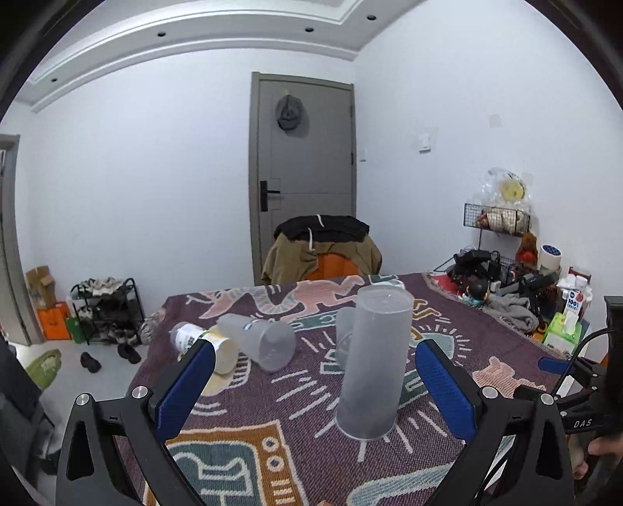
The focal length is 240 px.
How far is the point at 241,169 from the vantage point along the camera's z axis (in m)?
1.61

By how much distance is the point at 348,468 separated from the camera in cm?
20.0

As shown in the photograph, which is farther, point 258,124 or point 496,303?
point 258,124

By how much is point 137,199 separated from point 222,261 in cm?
86.5

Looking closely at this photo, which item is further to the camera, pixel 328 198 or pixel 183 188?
pixel 328 198

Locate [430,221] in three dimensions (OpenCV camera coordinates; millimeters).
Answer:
(640, -269, 1183)

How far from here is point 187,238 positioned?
1.62m

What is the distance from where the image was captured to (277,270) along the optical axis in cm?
118.5

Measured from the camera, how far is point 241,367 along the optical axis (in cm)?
37.6

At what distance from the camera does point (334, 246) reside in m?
1.25

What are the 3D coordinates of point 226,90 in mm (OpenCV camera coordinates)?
(-669, -1375, 1364)

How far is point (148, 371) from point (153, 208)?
1.61 m

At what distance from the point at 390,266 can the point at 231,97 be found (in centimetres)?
174.9

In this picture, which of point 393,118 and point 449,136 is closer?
point 449,136

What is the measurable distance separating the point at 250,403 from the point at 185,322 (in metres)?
0.20

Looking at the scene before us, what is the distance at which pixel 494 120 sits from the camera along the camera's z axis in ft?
2.13

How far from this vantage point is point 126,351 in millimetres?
1262

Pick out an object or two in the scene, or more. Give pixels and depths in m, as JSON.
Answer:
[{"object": "labelled jar", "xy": [224, 354], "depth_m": 0.348}, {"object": "tall frosted plastic cup", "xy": [373, 364], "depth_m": 0.213}, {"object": "draped chair", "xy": [323, 249], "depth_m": 1.248}, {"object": "shorter frosted cup", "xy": [259, 341], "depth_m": 0.341}]
